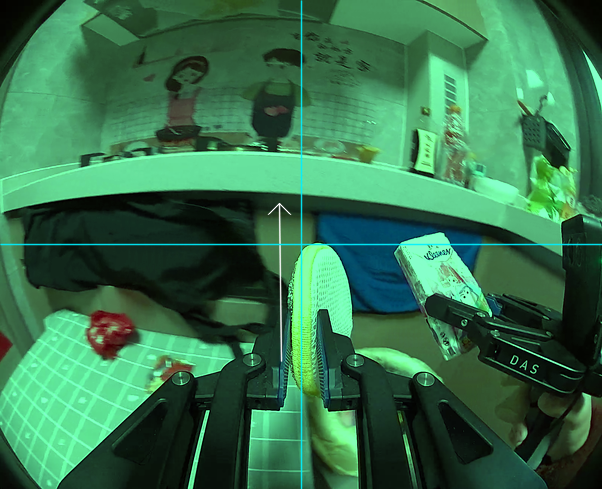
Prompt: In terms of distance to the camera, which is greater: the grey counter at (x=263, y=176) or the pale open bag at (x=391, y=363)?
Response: pale open bag

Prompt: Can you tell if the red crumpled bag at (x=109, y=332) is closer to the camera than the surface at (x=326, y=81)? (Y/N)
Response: Y

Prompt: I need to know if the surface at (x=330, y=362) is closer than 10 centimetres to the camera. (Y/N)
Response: Y

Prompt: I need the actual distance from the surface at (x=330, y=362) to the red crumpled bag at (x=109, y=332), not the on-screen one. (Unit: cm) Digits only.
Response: 42.3

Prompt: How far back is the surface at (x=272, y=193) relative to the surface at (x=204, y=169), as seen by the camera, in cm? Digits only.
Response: 4.3

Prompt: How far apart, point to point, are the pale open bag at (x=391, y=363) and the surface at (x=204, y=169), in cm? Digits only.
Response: 46.0

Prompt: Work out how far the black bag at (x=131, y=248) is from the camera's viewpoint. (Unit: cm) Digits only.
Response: 29.3

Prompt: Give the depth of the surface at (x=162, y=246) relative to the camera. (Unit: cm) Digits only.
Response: 30.0

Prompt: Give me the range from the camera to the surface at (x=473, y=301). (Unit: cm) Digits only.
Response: 14.9

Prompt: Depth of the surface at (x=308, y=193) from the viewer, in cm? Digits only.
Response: 30.2

